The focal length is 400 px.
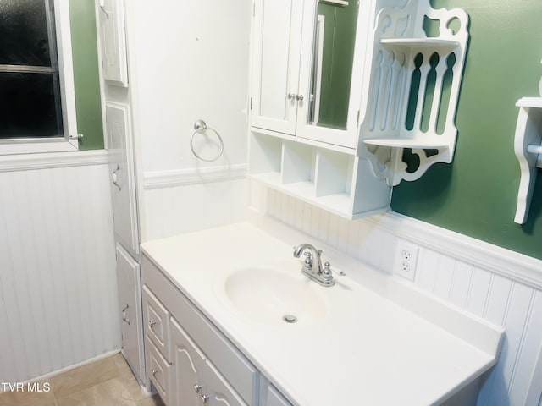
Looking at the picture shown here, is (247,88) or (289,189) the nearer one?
(289,189)

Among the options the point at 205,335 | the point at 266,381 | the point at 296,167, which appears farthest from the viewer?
the point at 296,167

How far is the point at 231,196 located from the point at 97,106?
0.76 meters

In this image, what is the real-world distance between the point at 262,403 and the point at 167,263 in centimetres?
67

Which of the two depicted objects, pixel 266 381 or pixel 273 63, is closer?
pixel 266 381

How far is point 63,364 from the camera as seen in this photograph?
2.10 metres

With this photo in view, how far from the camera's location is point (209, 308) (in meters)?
1.24

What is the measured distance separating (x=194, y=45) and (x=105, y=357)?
1722mm

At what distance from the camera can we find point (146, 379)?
197 cm

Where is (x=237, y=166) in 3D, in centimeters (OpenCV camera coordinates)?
(-16, -17, 186)

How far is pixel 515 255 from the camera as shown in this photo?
1012mm

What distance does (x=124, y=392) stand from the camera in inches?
78.4

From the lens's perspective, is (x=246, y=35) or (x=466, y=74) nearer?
(x=466, y=74)

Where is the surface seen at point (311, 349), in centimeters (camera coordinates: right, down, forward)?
(11, 39, 106)

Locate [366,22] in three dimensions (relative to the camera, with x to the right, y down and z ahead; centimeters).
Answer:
(25, -47, 105)

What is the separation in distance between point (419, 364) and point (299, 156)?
31.9 inches

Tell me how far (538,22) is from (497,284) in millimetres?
644

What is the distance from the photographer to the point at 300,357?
3.37 ft

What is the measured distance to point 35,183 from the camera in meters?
1.81

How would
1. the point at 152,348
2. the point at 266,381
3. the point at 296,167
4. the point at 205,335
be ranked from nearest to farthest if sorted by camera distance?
the point at 266,381, the point at 205,335, the point at 296,167, the point at 152,348

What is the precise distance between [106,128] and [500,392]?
6.04ft

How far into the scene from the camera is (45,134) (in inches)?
71.9

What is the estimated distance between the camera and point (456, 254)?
113 centimetres
